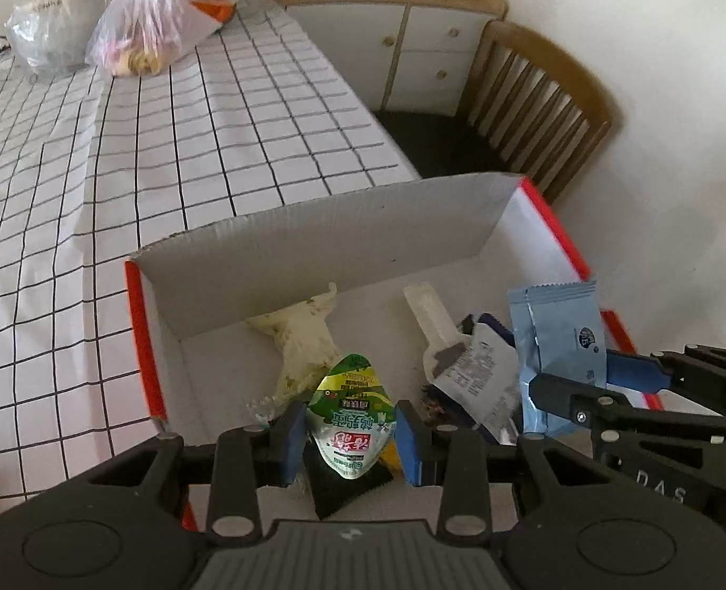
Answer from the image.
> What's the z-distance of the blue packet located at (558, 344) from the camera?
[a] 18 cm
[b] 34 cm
[a] 18 cm
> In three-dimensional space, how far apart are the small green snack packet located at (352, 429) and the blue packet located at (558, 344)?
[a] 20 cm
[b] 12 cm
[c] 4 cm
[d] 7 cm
[b] 12 cm
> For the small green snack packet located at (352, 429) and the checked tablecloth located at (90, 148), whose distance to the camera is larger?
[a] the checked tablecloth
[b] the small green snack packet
[a] the checked tablecloth
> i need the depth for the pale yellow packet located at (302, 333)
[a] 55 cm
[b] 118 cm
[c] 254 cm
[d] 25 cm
[d] 25 cm
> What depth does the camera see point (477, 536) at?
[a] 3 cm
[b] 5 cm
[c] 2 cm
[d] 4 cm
[b] 5 cm
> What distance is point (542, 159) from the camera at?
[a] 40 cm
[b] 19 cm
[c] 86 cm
[c] 86 cm
